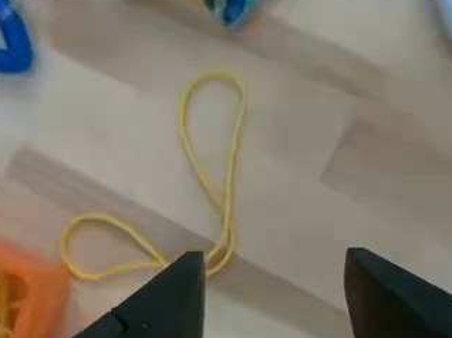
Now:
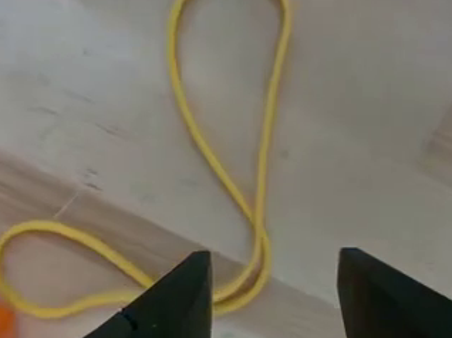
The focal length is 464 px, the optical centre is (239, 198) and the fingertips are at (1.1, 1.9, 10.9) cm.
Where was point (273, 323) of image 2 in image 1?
[236, 288]
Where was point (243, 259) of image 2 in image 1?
[216, 239]
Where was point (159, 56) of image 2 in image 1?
[175, 121]
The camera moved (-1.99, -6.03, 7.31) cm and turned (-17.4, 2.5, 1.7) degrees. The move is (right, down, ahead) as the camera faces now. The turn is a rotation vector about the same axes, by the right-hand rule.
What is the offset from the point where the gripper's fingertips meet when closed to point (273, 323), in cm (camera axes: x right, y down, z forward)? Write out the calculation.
In image 1: (236, 288)
Lens distortion: small
With the camera's turn undone = (236, 288) rotated by (17.4, -2.5, -1.7) degrees = (216, 146)
Parallax in y = 146 - 323 = -177 px
Pixels from centre = 146 - 198 = -52 px
Depth = (focal length × move down - pixels from centre × move ahead) / parallax = (464 × (-6.03) - (-52) × 7.31) / (-177) = (-2797.92 - (-380.12)) / (-177) = -2417.8 / (-177) = 13.7 cm
Right of the camera = (x - centre x) × depth / focal length = (273 - 239) × 13.7 / 464 = 1.0 cm
Down from the camera = (y - centre y) × depth / focal length = (323 - 198) × 13.7 / 464 = 3.7 cm
From the fingertips = (right, down, depth) - fingertips = (1.0, 3.7, 13.7) - (1.1, 1.9, 10.9) = (-0.1, 1.8, 2.8) cm
Between the fingers? no
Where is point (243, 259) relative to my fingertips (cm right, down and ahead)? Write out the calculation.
In image 1: (216, 239)
Lens distortion: small
With the camera's turn undone = (216, 239) rotated by (17.4, -2.5, -1.7) degrees = (194, 97)
Parallax in y = 97 - 259 = -162 px
Pixels from centre = 97 - 198 = -101 px
Depth = (focal length × move down - pixels from centre × move ahead) / parallax = (464 × (-6.03) - (-101) × 7.31) / (-162) = (-2797.92 - (-738.31)) / (-162) = -2059.61 / (-162) = 12.7 cm
Right of the camera = (x - centre x) × depth / focal length = (243 - 239) × 12.7 / 464 = 0.1 cm
Down from the camera = (y - centre y) × depth / focal length = (259 - 198) × 12.7 / 464 = 1.7 cm
From the fingertips = (right, down, depth) - fingertips = (0.1, 1.7, 12.7) - (1.1, 1.9, 10.9) = (-1.0, -0.2, 1.8) cm
Between the fingers? no
